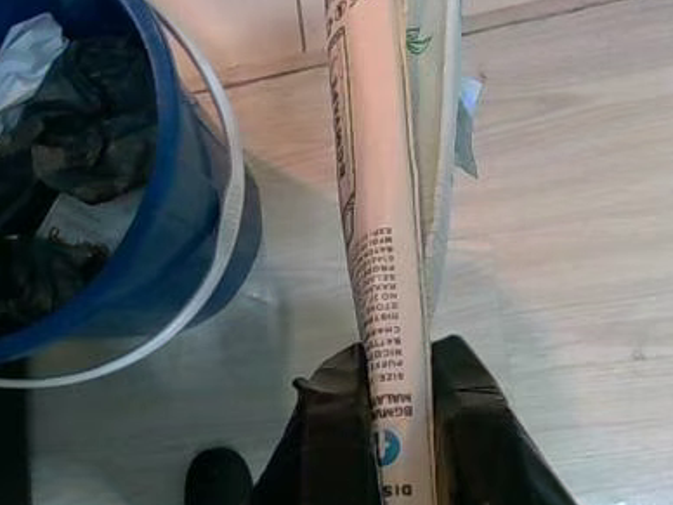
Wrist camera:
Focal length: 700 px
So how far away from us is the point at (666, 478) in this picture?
0.591 meters
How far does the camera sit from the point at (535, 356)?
0.624 meters
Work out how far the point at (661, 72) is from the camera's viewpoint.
0.638 meters
